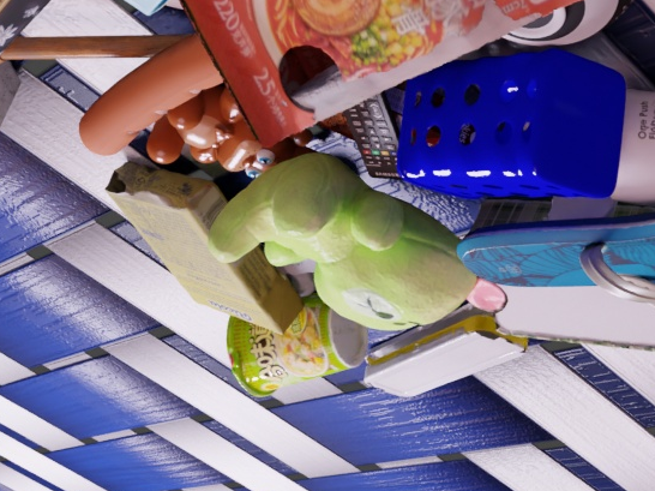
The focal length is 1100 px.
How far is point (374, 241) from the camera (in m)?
0.776
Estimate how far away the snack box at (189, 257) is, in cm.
97.8
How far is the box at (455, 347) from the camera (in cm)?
105.1
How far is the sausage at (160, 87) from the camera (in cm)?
77.0
